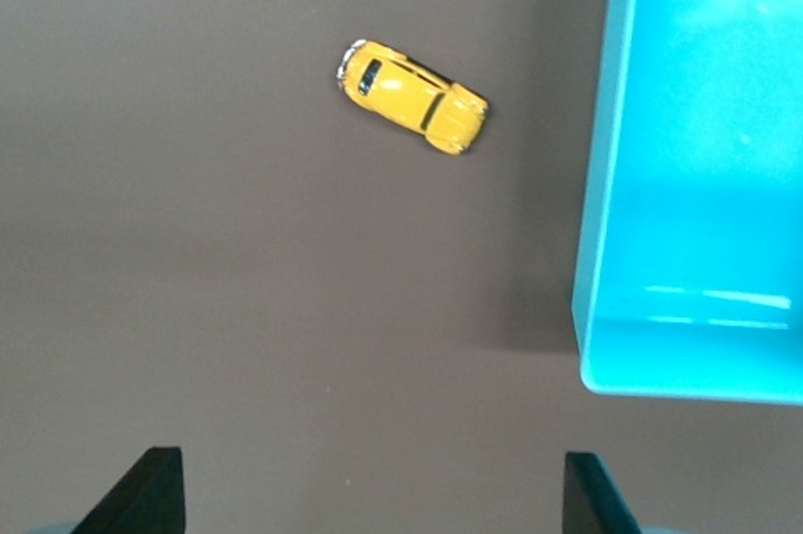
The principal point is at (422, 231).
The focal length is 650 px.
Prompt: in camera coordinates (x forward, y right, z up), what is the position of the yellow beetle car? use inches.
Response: (17.8, -0.8, 3.9)

